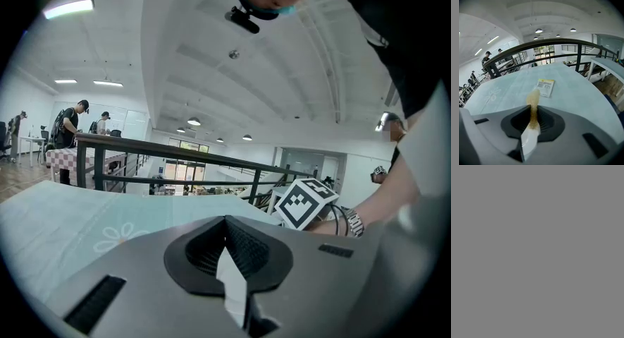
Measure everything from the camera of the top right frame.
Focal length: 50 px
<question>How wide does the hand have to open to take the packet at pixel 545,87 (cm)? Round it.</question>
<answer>The packet at pixel 545,87: about 8 cm.</answer>
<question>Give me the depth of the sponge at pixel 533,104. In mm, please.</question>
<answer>It's roughly 102 mm from the lens.</answer>
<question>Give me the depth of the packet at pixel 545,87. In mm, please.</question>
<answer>It's 225 mm away.</answer>
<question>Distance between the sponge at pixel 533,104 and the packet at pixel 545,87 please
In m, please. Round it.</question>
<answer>I get 0.14 m.</answer>
